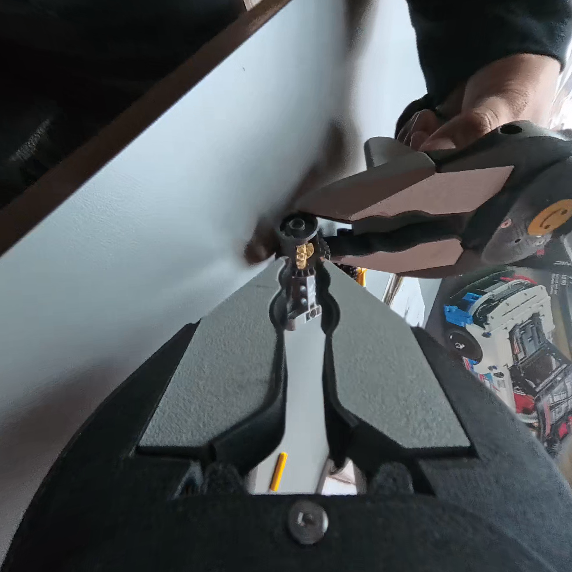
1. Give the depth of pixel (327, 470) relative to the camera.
28 cm from the camera.
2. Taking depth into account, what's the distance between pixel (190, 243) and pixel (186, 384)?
Best guess: 7 cm.
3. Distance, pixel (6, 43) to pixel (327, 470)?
That's roughly 40 cm.
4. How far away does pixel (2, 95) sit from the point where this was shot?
Close to 29 cm.
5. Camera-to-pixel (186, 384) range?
8 cm.
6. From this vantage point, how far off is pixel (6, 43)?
Roughly 25 cm from the viewpoint.
